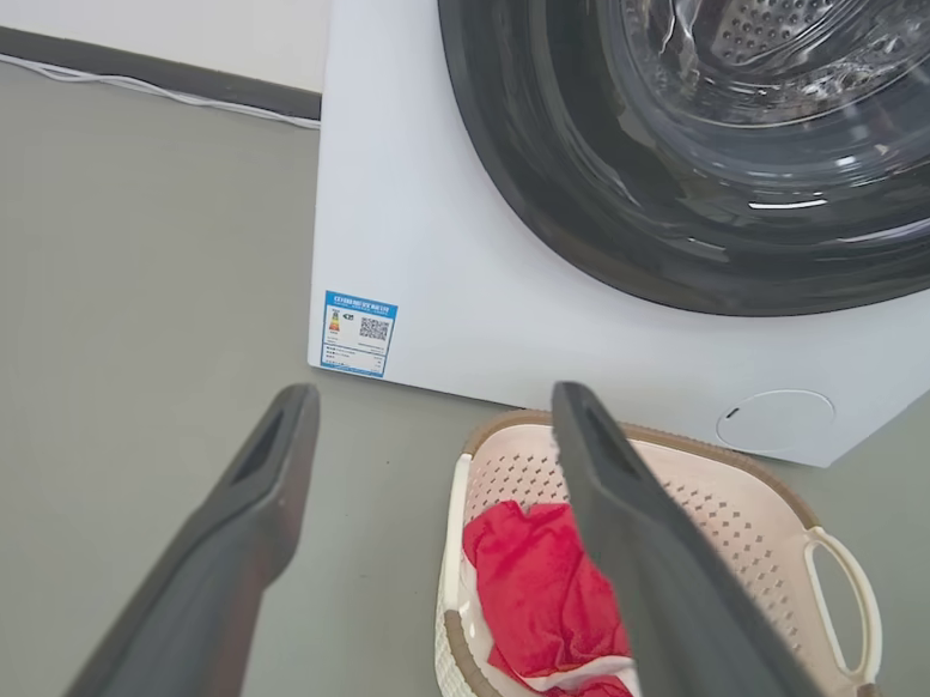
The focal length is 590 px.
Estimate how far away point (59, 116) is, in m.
0.898
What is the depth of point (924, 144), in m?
0.401
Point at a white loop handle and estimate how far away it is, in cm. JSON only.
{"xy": [822, 539], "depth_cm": 45.1}
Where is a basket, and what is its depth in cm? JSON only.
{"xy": [759, 525], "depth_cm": 50.0}
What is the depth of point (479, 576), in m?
0.510
